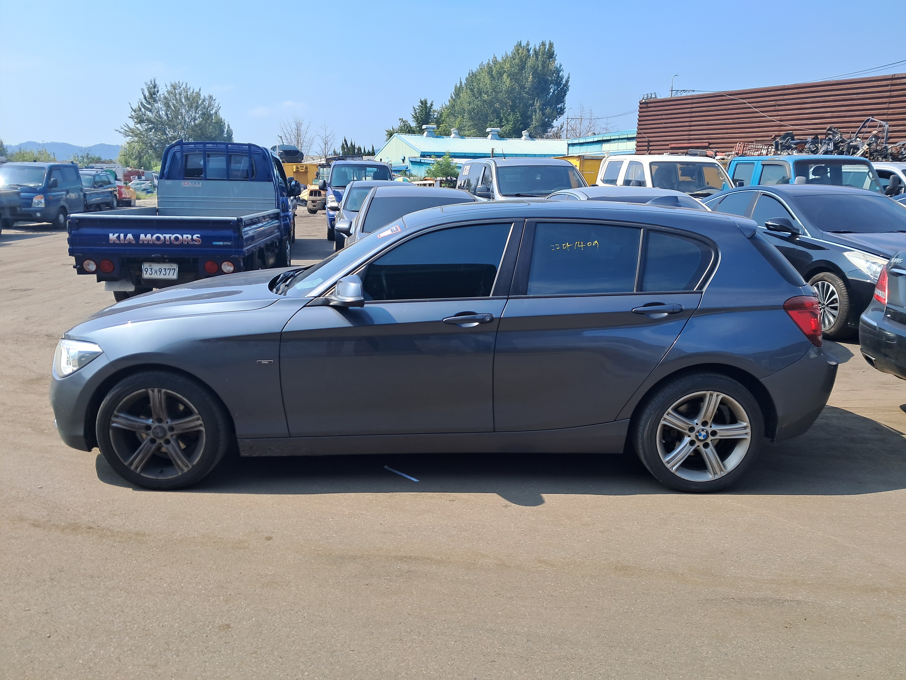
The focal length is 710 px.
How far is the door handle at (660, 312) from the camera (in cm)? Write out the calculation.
Edges: (631, 311), (683, 310)
Real size ≈ 24.6 cm
Apparent size = √((683 - 631)² + (311 - 310)²) = 52 px
Depth = focal length · real size / apparent size = 710 · 24.6 / 52 = 335.9 cm
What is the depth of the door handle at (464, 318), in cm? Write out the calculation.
Edges: (443, 320), (493, 318)
Real size ≈ 23.9 cm
Apparent size = √((493 - 443)² + (320 - 318)²) = 50 px
Depth = focal length · real size / apparent size = 710 · 23.9 / 50 = 339.4 cm
